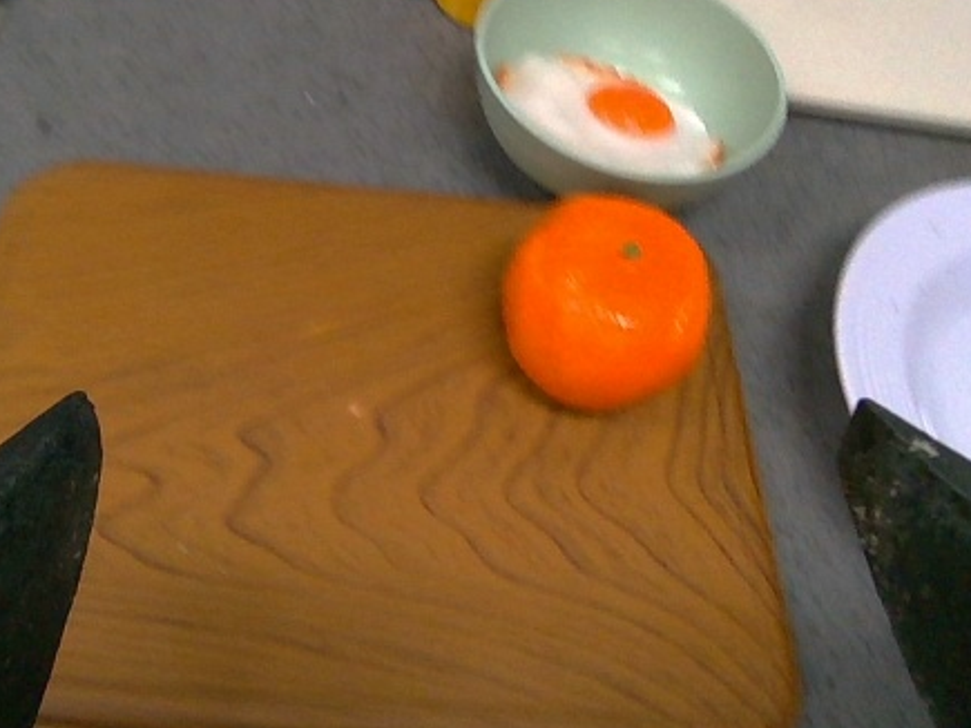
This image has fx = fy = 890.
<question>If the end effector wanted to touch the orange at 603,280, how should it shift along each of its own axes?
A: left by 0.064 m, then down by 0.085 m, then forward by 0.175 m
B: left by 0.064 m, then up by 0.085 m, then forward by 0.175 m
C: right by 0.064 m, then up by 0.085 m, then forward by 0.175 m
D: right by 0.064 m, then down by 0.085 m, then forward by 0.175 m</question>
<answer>D</answer>
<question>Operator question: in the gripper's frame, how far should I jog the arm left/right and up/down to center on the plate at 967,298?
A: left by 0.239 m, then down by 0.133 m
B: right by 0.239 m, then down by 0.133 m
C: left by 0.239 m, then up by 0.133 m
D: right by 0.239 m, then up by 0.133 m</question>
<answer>B</answer>
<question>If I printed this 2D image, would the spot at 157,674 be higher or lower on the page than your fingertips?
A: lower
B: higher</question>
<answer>A</answer>
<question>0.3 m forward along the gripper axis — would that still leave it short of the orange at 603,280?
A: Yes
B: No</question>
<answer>B</answer>
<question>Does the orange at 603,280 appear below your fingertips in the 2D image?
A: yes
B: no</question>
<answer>B</answer>
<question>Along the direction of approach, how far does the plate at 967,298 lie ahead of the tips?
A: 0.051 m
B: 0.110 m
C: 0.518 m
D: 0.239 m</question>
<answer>D</answer>
